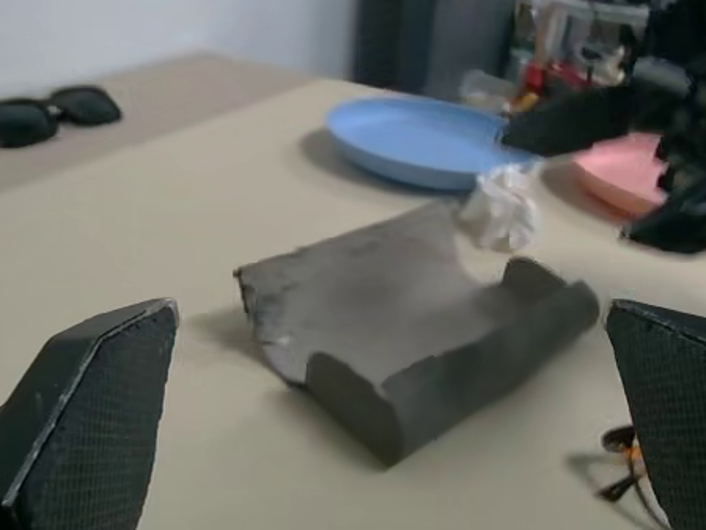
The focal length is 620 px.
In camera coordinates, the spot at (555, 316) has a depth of 0.306 metres.
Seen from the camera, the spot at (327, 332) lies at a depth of 0.322 metres.
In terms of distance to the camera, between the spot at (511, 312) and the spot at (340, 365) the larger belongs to the spot at (511, 312).
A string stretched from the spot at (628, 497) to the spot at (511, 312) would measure 0.128 metres.
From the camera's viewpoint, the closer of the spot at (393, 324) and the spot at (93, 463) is the spot at (93, 463).
